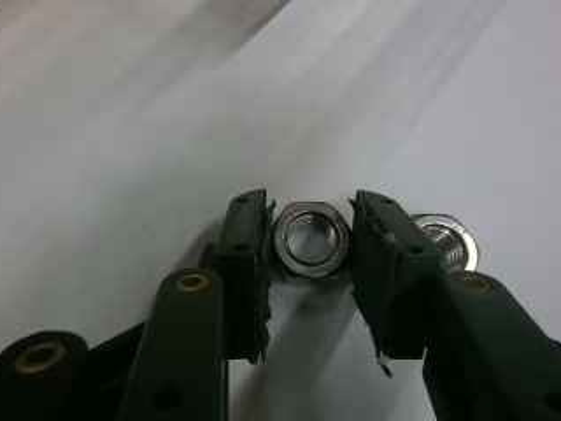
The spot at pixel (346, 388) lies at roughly 10.0 cm from the camera.
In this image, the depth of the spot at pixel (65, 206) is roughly 11.4 cm.
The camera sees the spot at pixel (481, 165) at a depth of 12.4 cm.
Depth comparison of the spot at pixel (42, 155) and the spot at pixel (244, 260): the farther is the spot at pixel (42, 155).
